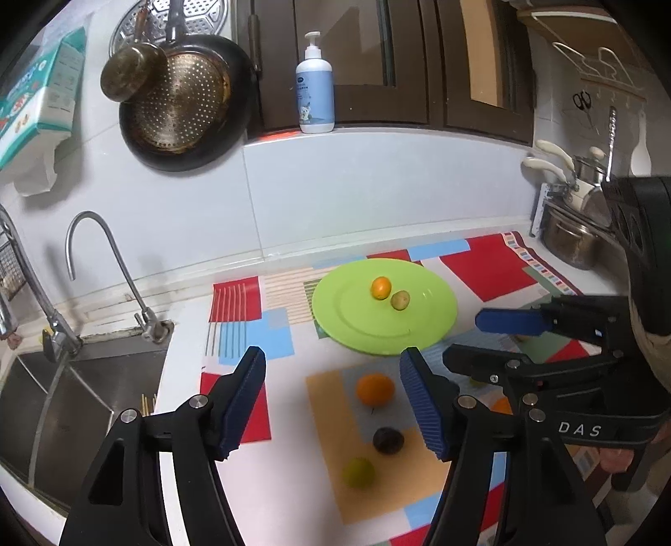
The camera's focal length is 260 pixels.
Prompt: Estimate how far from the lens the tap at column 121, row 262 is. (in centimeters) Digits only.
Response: 29.1

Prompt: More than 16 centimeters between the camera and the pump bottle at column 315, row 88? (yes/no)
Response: Yes

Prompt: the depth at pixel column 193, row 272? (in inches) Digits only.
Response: 16.9

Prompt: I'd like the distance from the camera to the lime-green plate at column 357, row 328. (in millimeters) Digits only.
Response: 352

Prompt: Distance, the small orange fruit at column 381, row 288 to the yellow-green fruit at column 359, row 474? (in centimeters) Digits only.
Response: 26.5

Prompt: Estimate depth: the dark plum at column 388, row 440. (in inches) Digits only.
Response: 8.0

